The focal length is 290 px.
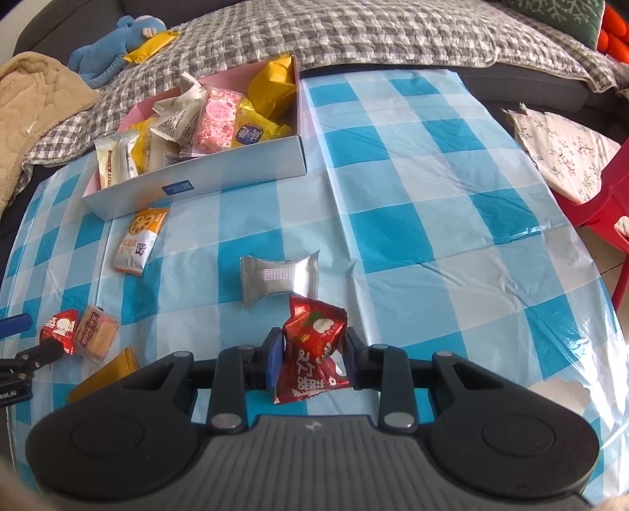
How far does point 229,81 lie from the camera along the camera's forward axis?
0.33m

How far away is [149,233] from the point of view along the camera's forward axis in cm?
24.8

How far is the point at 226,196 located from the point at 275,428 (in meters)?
0.24

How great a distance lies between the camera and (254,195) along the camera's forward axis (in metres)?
0.26

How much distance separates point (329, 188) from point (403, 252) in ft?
0.28

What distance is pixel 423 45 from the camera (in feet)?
1.08

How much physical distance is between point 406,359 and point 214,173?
9.07 inches

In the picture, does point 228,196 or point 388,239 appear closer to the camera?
point 388,239

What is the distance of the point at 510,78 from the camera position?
35.5 centimetres

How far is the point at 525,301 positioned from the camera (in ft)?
0.58

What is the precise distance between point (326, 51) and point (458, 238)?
322 millimetres

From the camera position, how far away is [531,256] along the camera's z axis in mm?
192

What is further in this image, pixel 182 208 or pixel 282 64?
pixel 282 64

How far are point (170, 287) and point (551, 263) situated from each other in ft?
1.07

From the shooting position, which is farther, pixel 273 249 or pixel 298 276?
pixel 273 249

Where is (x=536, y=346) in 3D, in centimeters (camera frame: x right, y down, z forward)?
(16.4, 5.7, 16.1)

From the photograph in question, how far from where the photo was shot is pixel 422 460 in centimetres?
4.3

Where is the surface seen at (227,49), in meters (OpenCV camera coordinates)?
(-0.129, -0.334, 0.343)

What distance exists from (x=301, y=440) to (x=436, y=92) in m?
0.40

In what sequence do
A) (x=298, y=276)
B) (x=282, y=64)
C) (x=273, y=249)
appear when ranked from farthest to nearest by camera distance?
(x=282, y=64), (x=273, y=249), (x=298, y=276)

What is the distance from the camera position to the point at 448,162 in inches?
9.76

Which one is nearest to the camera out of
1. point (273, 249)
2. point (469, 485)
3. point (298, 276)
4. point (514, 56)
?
point (469, 485)

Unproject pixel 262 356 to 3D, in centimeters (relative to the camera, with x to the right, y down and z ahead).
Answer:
(-1.7, 3.1, 9.8)
